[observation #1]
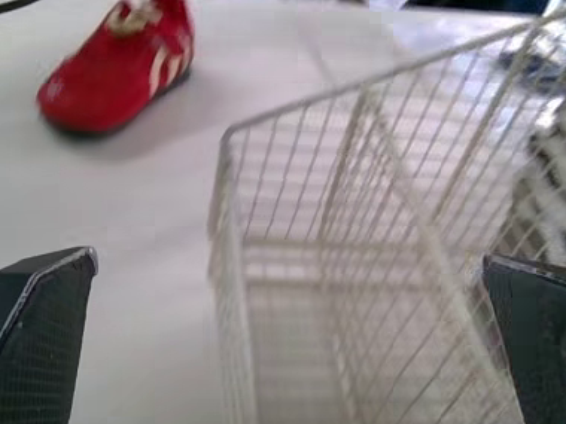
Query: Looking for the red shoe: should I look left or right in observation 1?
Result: Left.
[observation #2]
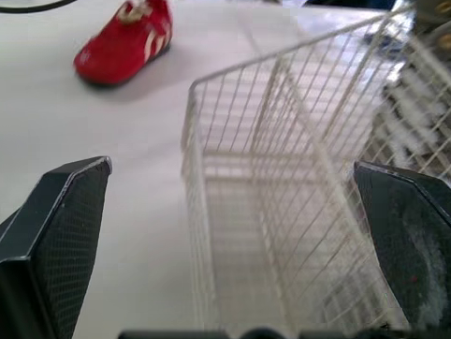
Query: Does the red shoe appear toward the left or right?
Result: Left.
